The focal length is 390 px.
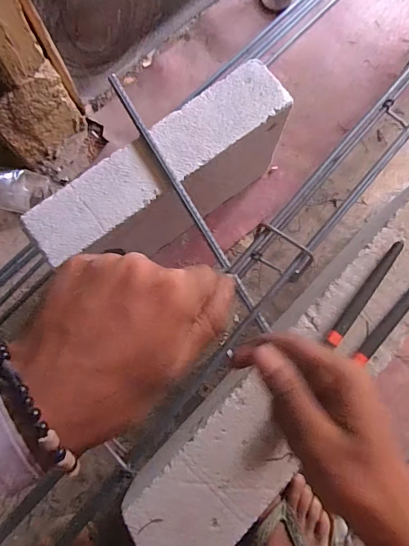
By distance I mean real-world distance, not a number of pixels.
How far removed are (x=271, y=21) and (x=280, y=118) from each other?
0.345 meters

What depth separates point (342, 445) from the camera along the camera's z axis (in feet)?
0.728

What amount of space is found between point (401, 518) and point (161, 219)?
484 mm

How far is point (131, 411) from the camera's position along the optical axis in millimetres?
185

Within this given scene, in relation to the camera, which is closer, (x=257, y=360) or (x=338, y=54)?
(x=257, y=360)

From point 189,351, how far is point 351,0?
79.7 centimetres

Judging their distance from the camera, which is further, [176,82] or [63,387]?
[176,82]

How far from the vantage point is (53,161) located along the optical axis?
0.661 m

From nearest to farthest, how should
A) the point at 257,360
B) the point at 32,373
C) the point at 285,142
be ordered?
the point at 32,373
the point at 257,360
the point at 285,142

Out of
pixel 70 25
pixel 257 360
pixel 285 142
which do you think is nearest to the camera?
pixel 257 360

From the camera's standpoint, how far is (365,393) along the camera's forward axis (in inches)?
9.12

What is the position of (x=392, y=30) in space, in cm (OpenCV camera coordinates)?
(34.3, -44.3, 71.6)

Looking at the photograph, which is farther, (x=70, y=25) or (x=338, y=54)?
(x=338, y=54)

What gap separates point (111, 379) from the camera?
17.5 cm

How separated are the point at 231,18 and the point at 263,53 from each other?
0.093 metres

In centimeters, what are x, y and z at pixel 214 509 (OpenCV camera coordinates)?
(1.0, 23.1, 38.4)

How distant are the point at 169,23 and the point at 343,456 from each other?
2.452 ft

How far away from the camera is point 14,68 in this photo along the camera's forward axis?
48.3 cm

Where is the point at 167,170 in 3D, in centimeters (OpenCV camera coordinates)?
(-4.2, -11.6, 44.2)

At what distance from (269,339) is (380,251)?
23.2 cm

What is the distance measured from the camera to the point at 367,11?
71.9cm

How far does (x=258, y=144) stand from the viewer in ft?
2.090

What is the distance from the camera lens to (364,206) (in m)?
0.656
